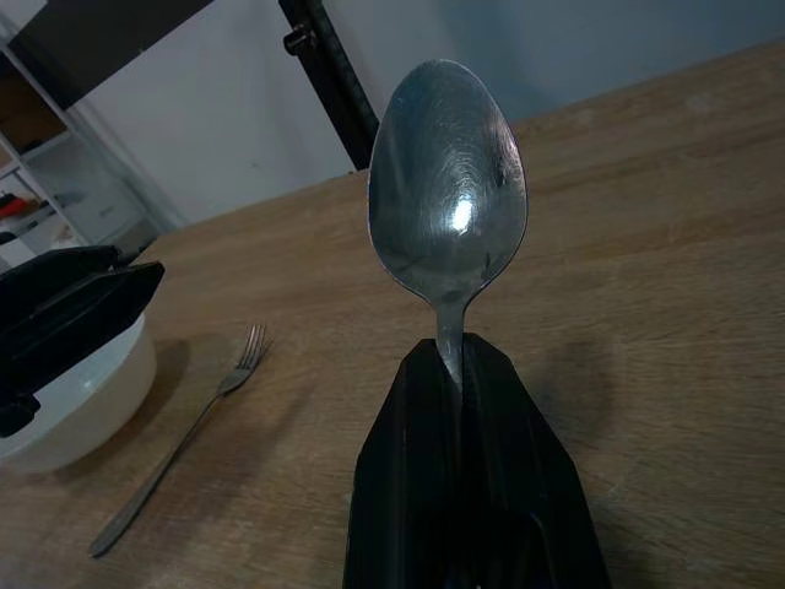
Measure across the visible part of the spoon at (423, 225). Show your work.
Physical span ≈ 3.9 cm
Endpoints: (368, 225), (525, 225)
Span in pixels = 525 - 368 = 157 px
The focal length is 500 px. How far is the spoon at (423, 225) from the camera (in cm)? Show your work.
Depth = focal length × physical span / span in pixels = 500 × 3.9 / 157 = 12.4 cm
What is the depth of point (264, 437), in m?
0.29
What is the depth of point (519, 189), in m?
0.12
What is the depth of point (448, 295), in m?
0.12
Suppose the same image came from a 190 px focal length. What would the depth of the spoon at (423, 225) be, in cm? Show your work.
Depth = focal length × physical span / span in pixels = 190 × 3.9 / 157 = 4.7 cm
